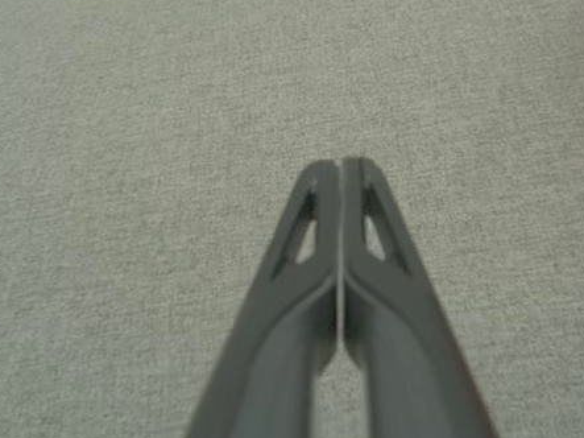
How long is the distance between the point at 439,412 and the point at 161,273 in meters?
0.165

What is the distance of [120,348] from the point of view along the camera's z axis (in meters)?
0.207

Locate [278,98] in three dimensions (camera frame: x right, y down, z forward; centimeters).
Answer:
(-0.6, -4.9, 26.3)

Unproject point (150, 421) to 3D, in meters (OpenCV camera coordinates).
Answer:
(-0.040, 0.055, 0.191)

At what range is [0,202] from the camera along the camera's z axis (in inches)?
10.19

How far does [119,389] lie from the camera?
0.654 ft

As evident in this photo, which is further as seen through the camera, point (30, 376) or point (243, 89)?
point (243, 89)

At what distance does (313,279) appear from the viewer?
3.22 inches

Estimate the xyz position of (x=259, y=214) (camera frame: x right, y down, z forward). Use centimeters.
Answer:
(-1.2, -0.2, 22.6)

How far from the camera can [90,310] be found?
0.218m

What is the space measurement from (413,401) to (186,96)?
9.00 inches

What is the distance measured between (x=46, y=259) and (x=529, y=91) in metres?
0.185

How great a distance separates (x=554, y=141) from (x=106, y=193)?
0.164 m

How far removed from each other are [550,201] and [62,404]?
6.30 inches

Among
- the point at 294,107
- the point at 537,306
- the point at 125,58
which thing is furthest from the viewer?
the point at 125,58

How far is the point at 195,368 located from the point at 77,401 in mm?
36

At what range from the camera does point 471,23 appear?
0.891 ft

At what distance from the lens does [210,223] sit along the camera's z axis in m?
0.229

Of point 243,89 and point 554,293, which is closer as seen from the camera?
point 554,293

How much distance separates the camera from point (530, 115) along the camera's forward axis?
0.230 m

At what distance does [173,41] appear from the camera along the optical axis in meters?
0.310

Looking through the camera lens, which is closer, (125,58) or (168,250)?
(168,250)

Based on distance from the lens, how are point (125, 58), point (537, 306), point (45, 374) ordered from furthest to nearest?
1. point (125, 58)
2. point (45, 374)
3. point (537, 306)
